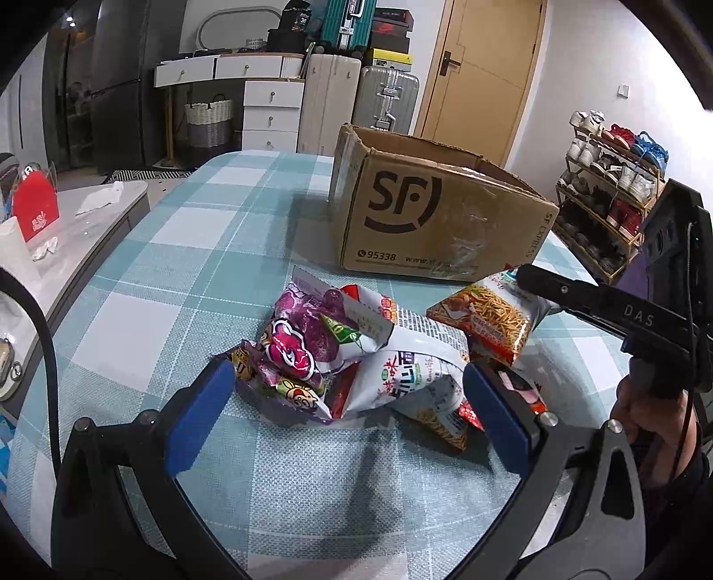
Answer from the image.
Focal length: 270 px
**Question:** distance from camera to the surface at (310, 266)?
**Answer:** Maybe 24.4 centimetres.

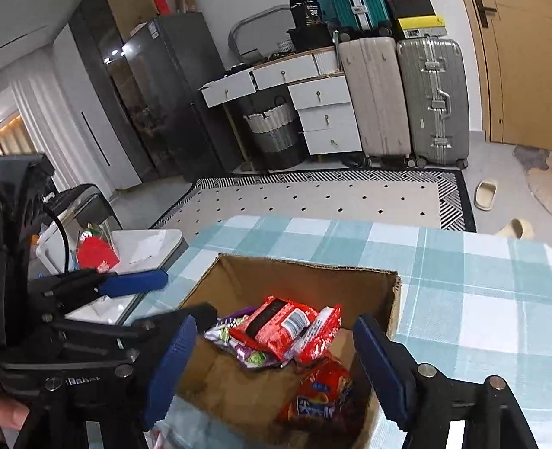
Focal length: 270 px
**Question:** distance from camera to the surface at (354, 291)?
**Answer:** Maybe 22.4 centimetres.

